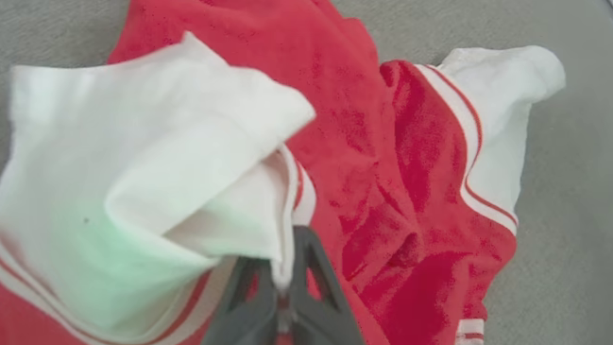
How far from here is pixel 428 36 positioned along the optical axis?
33.0 cm

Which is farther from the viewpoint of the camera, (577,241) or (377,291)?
(577,241)

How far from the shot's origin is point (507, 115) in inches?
10.93

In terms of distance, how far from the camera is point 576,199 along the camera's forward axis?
355 mm

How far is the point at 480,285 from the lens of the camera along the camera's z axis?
27.4cm

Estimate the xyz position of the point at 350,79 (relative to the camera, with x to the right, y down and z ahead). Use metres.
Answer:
(0.021, -0.044, 0.220)

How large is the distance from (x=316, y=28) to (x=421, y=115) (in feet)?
0.272

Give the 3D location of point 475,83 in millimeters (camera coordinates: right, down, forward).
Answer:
(99, -52, 273)

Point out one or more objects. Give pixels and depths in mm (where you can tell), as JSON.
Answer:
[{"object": "garment", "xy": [271, 43], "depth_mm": 206}, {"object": "white sleeve", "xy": [130, 194]}]

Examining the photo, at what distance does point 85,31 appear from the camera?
233 mm

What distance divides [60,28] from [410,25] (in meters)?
0.223

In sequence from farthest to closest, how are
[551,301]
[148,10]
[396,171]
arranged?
1. [551,301]
2. [396,171]
3. [148,10]

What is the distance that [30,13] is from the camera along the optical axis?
0.741 feet

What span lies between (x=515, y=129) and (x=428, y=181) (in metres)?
0.114

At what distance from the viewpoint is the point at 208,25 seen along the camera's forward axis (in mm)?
192

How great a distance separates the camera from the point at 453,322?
8.70 inches

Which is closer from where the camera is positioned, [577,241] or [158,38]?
[158,38]

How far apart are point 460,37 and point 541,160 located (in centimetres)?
10.9
